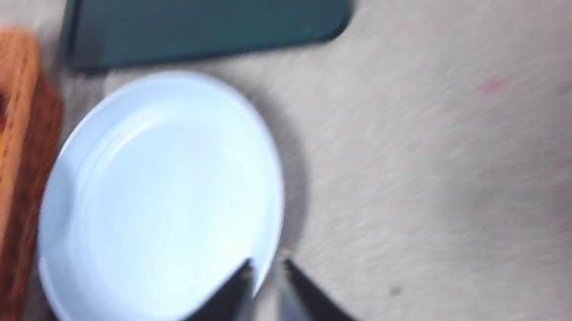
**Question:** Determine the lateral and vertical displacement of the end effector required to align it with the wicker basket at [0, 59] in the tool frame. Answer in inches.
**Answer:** left by 8.7 in, then up by 1.4 in

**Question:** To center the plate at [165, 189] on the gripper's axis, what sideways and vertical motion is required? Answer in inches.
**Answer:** left by 3.0 in, then down by 2.0 in

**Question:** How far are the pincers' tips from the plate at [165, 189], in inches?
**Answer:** 8.7 in

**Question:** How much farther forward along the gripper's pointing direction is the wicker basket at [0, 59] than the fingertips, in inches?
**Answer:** 10.8 in

